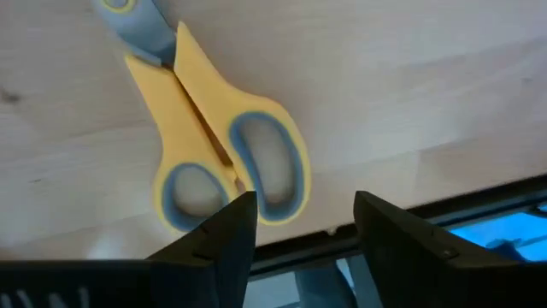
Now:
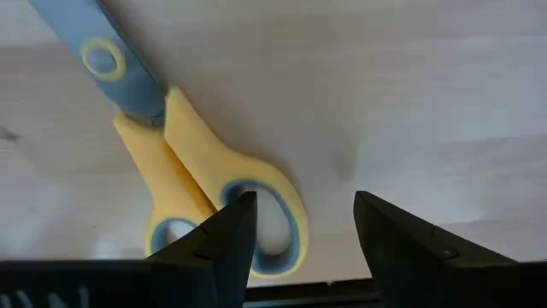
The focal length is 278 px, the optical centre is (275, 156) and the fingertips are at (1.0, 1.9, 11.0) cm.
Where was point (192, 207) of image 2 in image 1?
[201, 149]
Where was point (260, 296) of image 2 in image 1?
[266, 252]
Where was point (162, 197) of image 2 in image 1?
[172, 143]
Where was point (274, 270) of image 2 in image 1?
[279, 216]
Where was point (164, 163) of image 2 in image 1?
[176, 104]
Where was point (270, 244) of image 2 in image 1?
[274, 188]
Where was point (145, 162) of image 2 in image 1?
[153, 106]
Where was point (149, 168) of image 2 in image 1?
[161, 112]
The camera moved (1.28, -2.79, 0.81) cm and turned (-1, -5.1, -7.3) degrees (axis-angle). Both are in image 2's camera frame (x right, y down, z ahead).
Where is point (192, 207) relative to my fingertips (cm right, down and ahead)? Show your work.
Match in image 1: (201, 149)
Lens distortion: small
With the camera's turn undone = (201, 149) rotated by (1, 5.1, 7.3) degrees = (229, 137)
Parallax in y = 137 - 207 = -70 px
Pixels from centre = 137 - 156 = -19 px
Depth = (focal length · move down - pixels from centre · move ahead) / parallax = (278 · (-2.79) - (-19) · 0.81) / (-70) = (-775.62 - (-15.39)) / (-70) = -760.23 / (-70) = 10.9 cm
Right of the camera = (x - centre x) · depth / focal length = (192 - 275) · 10.9 / 278 = -3.3 cm
Down from the camera = (y - centre y) · depth / focal length = (207 - 156) · 10.9 / 278 = 2.0 cm
From the fingertips = (right, down, depth) - fingertips = (-3.3, 2.0, 10.9) - (1.0, 1.9, 11.0) = (-4.3, 0.1, -0.1) cm
If I closed now, would that point be between the fingertips? maybe
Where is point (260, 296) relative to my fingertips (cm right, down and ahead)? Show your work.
Match in image 1: (266, 252)
Lens distortion: small
With the camera's turn undone = (266, 252) rotated by (1, 5.1, 7.3) degrees = (279, 246)
Parallax in y = 246 - 296 = -50 px
Pixels from centre = 246 - 156 = 90 px
Depth = (focal length · move down - pixels from centre · move ahead) / parallax = (278 · (-2.79) - 90 · 0.81) / (-50) = (-775.62 - 72.9) / (-50) = -848.52 / (-50) = 17.0 cm
Right of the camera = (x - centre x) · depth / focal length = (260 - 275) · 17.0 / 278 = -0.9 cm
Down from the camera = (y - centre y) · depth / focal length = (296 - 156) · 17.0 / 278 = 8.6 cm
From the fingertips = (right, down, depth) - fingertips = (-0.9, 8.6, 17.0) - (1.0, 1.9, 11.0) = (-1.9, 6.7, 6.0) cm
If I closed now, would that point be between the fingertips? no
